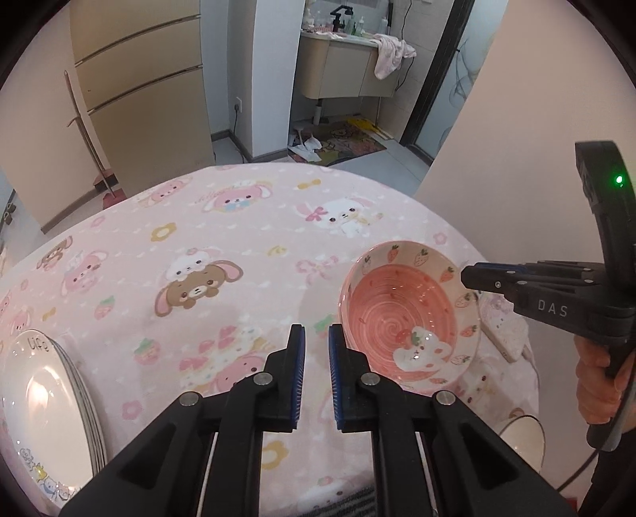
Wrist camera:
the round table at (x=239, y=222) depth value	10.8 inches
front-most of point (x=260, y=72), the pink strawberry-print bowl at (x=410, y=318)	The pink strawberry-print bowl at (x=410, y=318)
